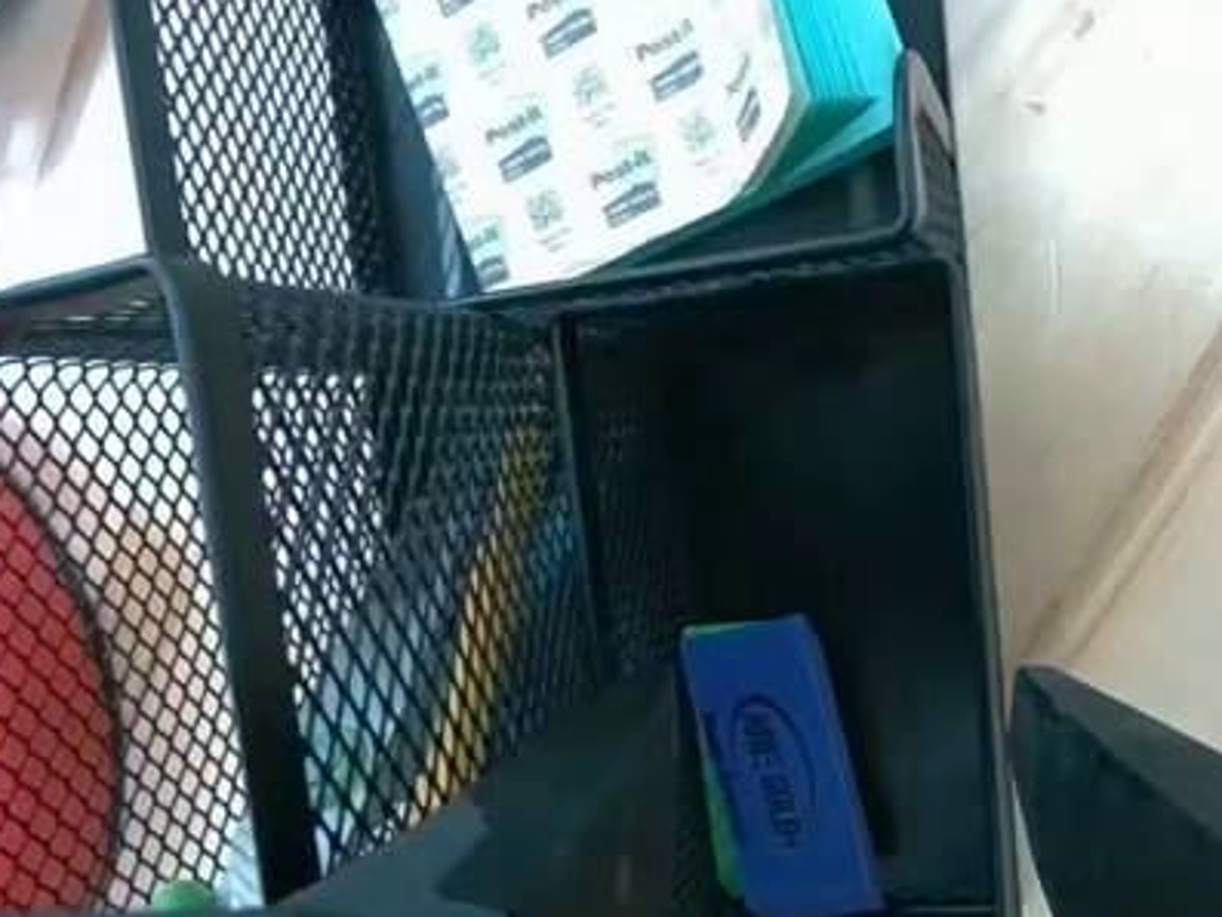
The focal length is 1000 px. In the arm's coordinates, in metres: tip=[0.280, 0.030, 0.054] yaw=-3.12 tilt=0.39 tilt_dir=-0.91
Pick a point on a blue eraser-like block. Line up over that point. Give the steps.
Blue eraser-like block: at (783, 773)
Spot straight below the gripper: (896, 638)
Error right in the image ≈ -0.016 m
Error up in the image ≈ -0.021 m
Image right, in the arm's axes = (cos(yaw), sin(yaw)) = (cos(-3.12), sin(-3.12)) = (-1.000, -0.022)
Image up, in the arm's axes = (-sin(yaw), cos(yaw)) = (0.022, -1.000)
Move = error right * image right + error up * image up = -0.016 * (-1.000, -0.022) + (-0.021) * (0.022, -1.000) = (0.016, 0.021) m
Target = tip + move = (0.280, 0.030) + (0.016, 0.021) = (0.296, 0.051) m
Length of the move = sqrt(0.016^2 + 0.021^2) = 0.026 m
Lined up to begin with (within 0.02 m)? 0.026 >= 0.02, so no
